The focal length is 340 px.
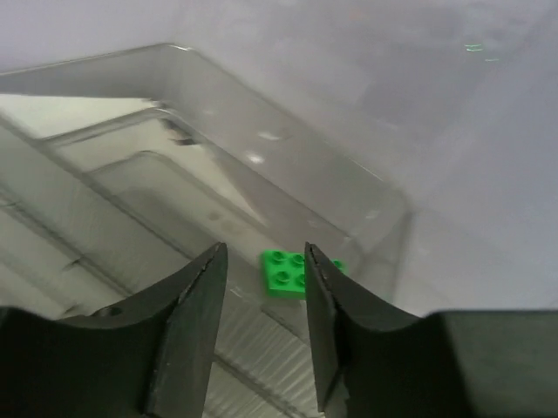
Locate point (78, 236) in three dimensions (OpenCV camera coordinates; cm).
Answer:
(-10.1, 1.1, 17.2)

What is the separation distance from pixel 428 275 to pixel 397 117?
0.152m

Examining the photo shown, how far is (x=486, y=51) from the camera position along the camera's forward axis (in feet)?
0.711

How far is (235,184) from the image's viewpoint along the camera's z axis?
0.336 m

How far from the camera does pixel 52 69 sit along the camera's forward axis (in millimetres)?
203

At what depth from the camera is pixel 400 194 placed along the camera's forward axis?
28.0 cm

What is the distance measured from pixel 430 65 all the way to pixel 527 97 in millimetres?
67

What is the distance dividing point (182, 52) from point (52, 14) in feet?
0.806

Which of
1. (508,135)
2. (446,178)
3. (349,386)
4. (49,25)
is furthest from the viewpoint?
(49,25)

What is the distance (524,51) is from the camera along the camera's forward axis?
0.212 meters

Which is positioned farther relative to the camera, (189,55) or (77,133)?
(189,55)

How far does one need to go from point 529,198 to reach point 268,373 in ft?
0.757

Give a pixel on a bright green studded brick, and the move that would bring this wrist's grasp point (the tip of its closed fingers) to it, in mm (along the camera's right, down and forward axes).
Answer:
(292, 273), offset (15, 22, 76)

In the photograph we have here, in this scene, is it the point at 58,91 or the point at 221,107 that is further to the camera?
the point at 221,107

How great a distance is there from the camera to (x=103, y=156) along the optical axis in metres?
0.281

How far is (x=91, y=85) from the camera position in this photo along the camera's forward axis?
0.235 meters

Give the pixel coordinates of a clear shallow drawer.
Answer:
(288, 131)

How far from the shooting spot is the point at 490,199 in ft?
0.876

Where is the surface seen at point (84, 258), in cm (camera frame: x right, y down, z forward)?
(-10.2, 2.3, 17.8)
